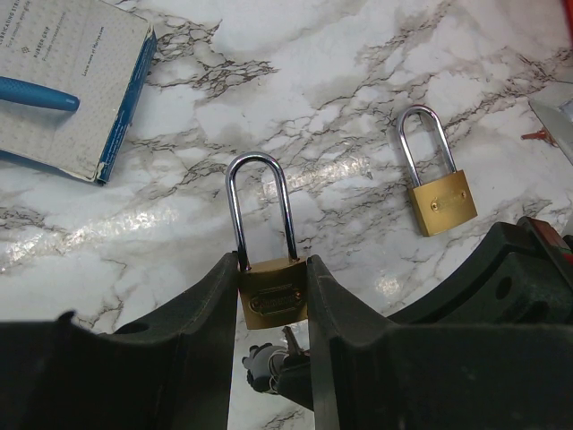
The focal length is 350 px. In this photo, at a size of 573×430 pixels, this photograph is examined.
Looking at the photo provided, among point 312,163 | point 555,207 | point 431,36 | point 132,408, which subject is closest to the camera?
point 132,408

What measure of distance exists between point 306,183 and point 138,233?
0.444ft

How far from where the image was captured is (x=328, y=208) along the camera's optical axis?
294mm

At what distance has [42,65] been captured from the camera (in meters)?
0.214

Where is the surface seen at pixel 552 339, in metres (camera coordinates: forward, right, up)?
(0.037, 0.028, -0.013)

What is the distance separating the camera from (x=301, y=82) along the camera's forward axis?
0.960 feet

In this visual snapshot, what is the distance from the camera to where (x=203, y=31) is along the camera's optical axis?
0.274 metres

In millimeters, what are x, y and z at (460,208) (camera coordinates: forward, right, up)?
(309, 152, 10)

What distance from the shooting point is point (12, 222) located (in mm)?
235

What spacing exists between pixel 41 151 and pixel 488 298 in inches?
9.73

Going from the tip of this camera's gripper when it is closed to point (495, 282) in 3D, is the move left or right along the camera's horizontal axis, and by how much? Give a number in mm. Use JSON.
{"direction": "right", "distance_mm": 75}

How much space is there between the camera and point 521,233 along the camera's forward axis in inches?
5.10

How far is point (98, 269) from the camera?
247 mm

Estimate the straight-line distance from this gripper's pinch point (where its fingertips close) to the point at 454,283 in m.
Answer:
0.073

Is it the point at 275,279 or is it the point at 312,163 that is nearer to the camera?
the point at 275,279

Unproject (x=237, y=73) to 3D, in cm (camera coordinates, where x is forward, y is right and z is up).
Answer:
(27.9, -4.1, 11.7)

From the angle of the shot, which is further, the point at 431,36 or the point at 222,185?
the point at 431,36

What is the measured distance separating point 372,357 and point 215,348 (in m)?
0.019

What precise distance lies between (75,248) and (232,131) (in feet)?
0.466

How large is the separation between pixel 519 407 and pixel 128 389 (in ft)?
0.122

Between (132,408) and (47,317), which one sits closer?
(132,408)

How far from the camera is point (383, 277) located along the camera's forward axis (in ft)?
0.998

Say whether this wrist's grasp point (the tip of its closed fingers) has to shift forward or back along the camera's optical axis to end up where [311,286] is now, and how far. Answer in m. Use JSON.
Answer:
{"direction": "back", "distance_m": 0.033}

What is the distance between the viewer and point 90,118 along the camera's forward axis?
22.0 cm

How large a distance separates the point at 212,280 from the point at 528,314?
9.2 cm

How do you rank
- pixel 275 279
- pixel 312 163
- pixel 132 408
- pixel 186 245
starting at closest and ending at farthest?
pixel 132 408 → pixel 275 279 → pixel 186 245 → pixel 312 163

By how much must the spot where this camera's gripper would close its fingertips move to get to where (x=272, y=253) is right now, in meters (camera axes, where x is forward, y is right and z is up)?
(0.131, -0.007, -0.009)
